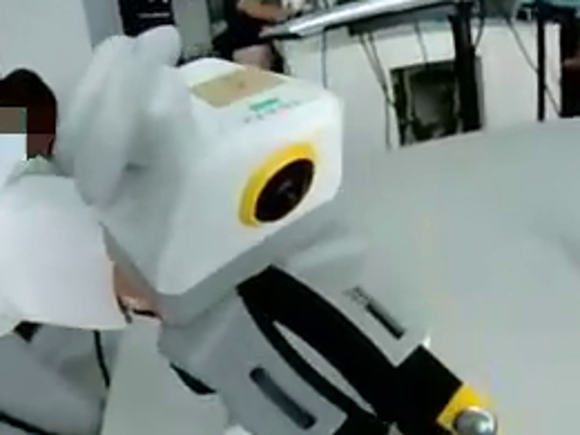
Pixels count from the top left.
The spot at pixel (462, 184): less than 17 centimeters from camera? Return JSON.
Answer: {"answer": false}
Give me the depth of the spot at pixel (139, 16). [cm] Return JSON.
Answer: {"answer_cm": 457.8}
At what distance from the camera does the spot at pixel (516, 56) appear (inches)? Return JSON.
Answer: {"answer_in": 71.9}
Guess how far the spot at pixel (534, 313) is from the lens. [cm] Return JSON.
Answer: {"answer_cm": 23.2}
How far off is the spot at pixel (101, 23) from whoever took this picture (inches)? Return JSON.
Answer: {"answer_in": 149.1}
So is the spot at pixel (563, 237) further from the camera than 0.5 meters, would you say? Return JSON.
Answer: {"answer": false}
